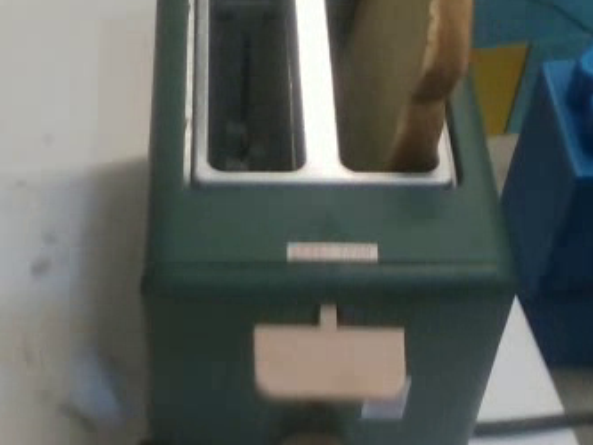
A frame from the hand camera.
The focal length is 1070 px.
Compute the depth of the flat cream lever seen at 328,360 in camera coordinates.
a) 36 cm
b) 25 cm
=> a
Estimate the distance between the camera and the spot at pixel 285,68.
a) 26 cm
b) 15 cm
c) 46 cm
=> c
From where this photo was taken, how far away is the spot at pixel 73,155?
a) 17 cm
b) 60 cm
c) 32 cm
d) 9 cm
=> b
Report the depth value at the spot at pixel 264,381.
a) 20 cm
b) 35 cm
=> b
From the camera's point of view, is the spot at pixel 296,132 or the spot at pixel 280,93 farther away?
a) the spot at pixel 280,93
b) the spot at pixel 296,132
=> a
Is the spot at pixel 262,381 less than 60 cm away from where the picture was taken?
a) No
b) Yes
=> b
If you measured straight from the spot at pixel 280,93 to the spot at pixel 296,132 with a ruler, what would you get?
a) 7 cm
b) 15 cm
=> a
